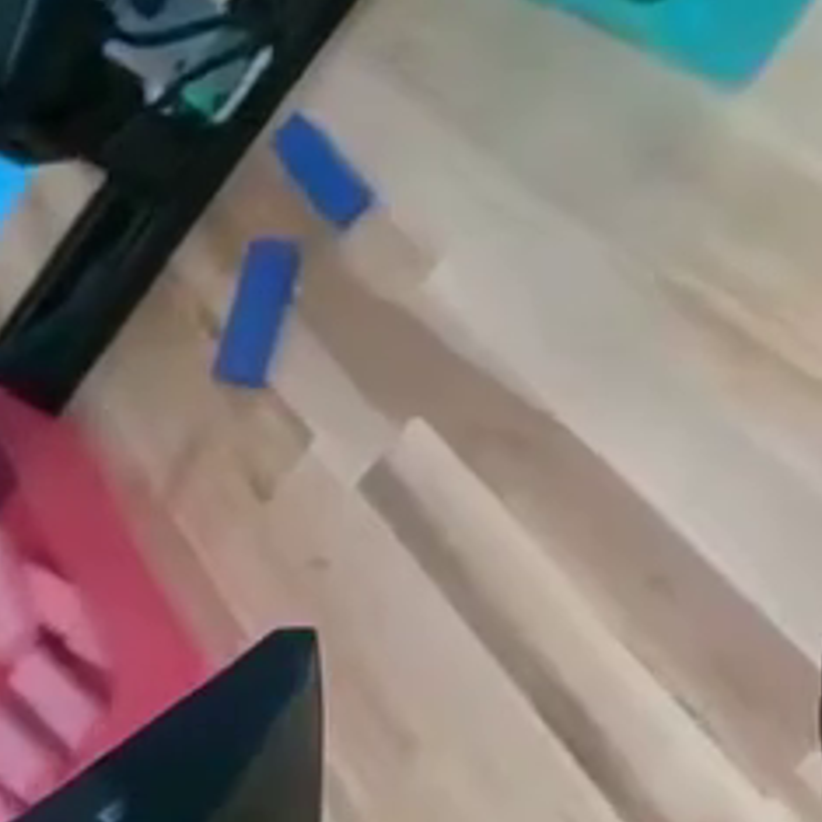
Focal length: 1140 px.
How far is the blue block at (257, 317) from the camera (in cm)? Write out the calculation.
Real size: about 7.8 cm
Edges: (240, 382), (279, 240)
Apparent size = sqrt((279 - 240)^2 + (382 - 240)^2) = 147 px
Distance from the camera = focal length * real size / apparent size = 1140 * 7.8 / 147 = 60.5 cm
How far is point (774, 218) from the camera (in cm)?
43.4
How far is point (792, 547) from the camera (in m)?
0.396
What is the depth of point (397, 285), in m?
0.541
